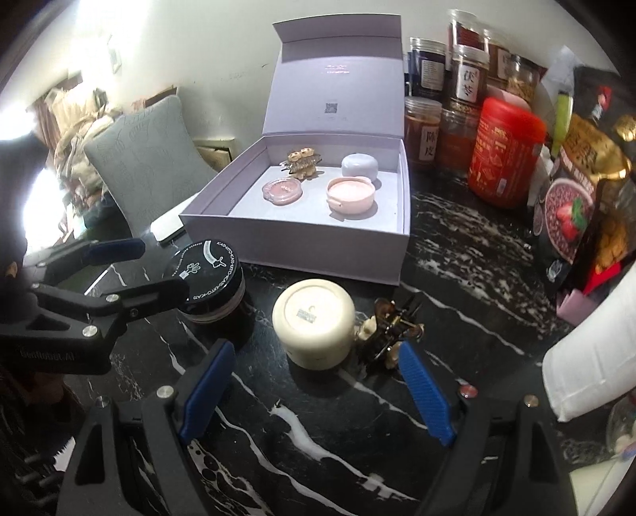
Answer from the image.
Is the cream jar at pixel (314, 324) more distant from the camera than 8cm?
Yes.

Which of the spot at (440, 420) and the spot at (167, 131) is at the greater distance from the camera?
The spot at (167, 131).

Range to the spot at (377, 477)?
11.6cm.

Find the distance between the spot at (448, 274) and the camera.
21.5cm.

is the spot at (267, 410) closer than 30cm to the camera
Yes.

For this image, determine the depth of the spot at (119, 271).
26.6cm.

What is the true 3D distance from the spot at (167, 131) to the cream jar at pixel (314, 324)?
98.6cm.

